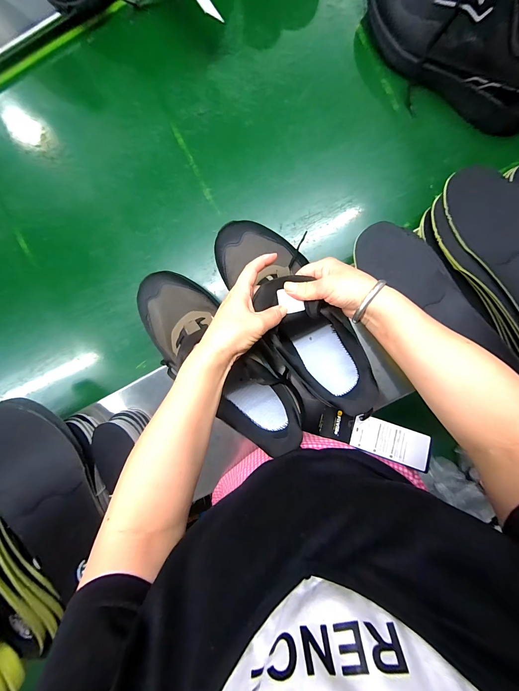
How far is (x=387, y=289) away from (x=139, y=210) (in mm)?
456

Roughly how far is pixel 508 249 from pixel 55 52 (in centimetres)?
75.7

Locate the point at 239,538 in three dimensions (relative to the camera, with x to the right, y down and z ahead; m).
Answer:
(-0.016, 0.151, 0.217)

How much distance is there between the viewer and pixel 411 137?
461 millimetres

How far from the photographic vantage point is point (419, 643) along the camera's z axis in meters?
0.135

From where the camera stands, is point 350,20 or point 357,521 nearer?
point 357,521

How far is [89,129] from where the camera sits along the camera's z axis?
474 millimetres

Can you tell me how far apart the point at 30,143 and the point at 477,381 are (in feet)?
2.391

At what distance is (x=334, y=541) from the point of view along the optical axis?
187 mm

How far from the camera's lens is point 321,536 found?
0.639ft

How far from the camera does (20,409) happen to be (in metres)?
0.423

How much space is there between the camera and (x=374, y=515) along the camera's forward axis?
7.54 inches

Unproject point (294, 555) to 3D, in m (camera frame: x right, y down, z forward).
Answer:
(0.024, 0.143, 0.189)

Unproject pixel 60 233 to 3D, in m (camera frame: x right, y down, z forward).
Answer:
(-0.367, -0.208, 0.512)

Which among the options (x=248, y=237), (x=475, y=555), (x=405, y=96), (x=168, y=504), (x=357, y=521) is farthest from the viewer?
(x=405, y=96)

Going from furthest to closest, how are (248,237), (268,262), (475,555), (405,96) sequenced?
(405,96)
(248,237)
(268,262)
(475,555)

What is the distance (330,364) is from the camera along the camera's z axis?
434 mm

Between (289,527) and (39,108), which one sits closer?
(289,527)

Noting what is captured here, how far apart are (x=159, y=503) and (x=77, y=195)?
0.546m

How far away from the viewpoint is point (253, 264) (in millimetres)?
314

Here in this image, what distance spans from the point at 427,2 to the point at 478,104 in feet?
0.512

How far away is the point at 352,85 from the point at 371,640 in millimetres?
662

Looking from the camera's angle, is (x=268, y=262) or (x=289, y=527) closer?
(x=289, y=527)
